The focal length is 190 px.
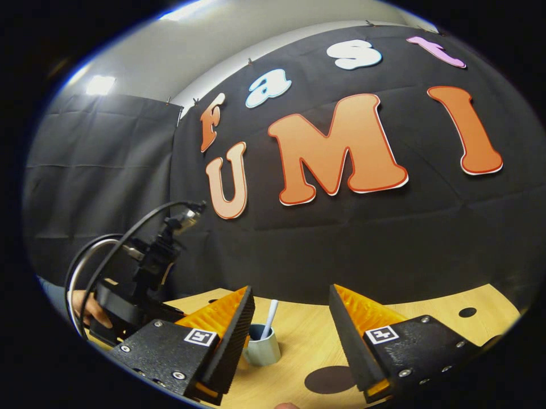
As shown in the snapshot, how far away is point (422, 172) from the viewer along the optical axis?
0.34 meters

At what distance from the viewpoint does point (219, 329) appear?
0.07 m

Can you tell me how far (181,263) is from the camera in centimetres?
97.4

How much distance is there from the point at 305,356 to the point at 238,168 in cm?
74.5

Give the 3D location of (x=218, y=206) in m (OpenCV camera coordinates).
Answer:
(-0.255, 0.006, 0.850)

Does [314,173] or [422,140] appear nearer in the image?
[422,140]

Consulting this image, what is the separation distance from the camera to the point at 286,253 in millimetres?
604

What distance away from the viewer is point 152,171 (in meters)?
1.05

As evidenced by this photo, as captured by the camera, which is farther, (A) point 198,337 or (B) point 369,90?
(B) point 369,90

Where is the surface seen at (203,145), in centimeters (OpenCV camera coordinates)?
(-38.1, -37.6, 94.5)

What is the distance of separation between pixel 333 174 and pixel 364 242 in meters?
0.22

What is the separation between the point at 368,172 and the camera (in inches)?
16.72

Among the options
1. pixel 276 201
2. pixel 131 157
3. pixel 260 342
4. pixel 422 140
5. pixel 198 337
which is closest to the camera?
pixel 198 337

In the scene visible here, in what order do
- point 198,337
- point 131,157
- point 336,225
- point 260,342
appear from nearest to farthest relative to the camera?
point 198,337 → point 260,342 → point 336,225 → point 131,157

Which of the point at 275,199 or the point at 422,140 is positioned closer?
the point at 422,140

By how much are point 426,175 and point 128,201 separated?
1436mm

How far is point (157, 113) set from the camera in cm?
107.0

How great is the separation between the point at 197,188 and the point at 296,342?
36.81 inches

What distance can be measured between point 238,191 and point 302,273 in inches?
17.23

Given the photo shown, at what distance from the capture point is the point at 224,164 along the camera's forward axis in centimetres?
81.4

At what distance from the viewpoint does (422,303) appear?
0.32 metres

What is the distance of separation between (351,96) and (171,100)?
6.496ft

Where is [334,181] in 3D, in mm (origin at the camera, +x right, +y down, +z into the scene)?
(166, -74, 486)
